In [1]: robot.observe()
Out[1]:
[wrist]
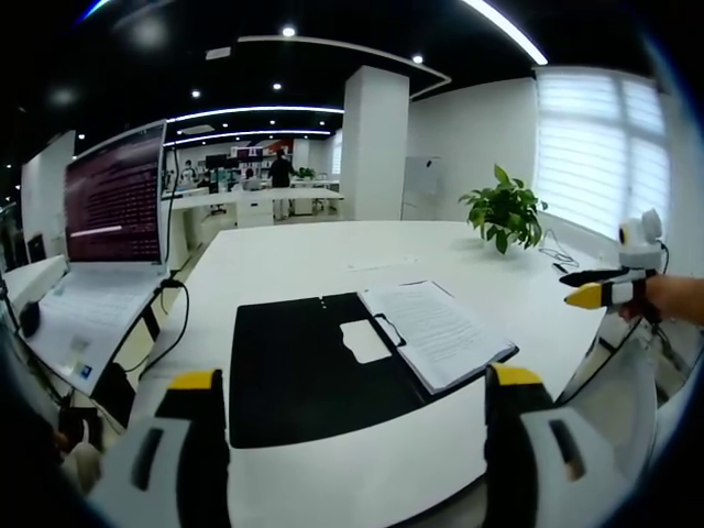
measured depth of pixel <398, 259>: 0.8 m
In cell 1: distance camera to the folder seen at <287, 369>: 0.3 m
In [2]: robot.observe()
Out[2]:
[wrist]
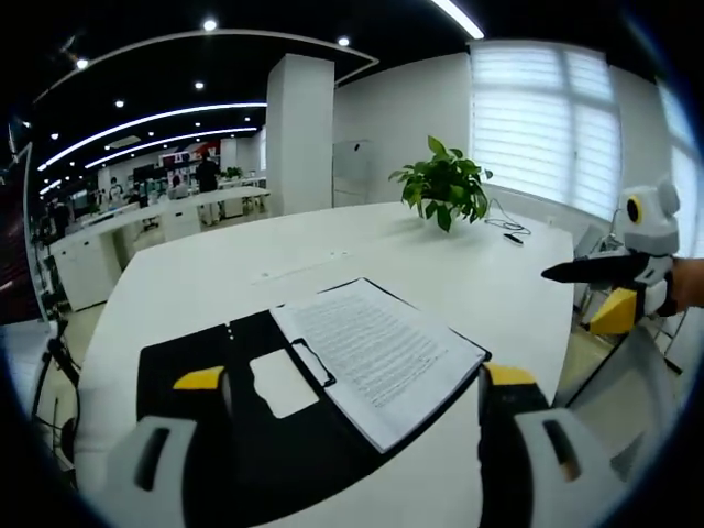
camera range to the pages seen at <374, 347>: 0.3 m
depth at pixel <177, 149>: 4.9 m
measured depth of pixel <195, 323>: 0.3 m
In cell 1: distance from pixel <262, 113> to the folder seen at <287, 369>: 6.7 m
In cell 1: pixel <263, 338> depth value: 0.4 m
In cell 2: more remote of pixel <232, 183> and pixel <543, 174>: pixel <232, 183>
